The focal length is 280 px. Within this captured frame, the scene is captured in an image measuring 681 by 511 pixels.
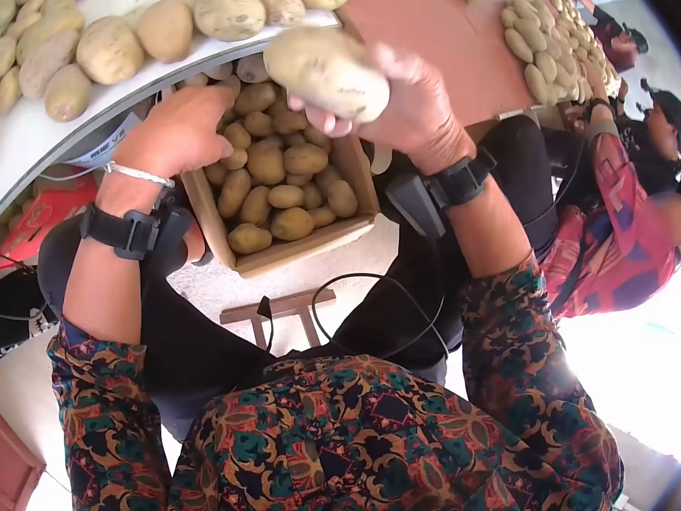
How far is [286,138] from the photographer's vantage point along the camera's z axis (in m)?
0.534

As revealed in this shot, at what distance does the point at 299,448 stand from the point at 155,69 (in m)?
0.391

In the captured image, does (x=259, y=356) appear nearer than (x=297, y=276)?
Yes

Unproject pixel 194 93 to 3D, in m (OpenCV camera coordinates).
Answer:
(-0.119, -0.139, 0.182)

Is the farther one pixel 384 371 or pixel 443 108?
pixel 384 371

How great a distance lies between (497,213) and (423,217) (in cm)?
7.5

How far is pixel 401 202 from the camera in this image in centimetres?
25.4

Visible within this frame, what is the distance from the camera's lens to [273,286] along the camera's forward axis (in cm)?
69.2

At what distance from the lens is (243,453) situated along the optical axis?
153 millimetres

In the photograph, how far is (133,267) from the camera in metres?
0.179

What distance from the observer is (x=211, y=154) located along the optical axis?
0.212 m

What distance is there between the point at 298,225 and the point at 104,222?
0.376 m

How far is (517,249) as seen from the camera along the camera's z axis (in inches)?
9.23

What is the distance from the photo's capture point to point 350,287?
76.9 centimetres

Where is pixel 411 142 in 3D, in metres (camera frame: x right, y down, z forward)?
(0.066, -0.101, 0.230)

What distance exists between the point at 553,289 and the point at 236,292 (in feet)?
2.667

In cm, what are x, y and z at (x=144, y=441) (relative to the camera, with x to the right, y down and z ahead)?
(-15.2, 15.2, 14.4)

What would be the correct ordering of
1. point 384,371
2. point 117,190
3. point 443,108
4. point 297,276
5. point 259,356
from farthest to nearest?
point 297,276 > point 259,356 > point 384,371 > point 443,108 > point 117,190

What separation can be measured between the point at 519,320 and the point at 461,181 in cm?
14.5

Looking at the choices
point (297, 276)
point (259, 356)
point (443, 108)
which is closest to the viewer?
point (443, 108)

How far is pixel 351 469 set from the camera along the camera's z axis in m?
0.159

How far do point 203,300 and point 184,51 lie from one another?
0.576 meters
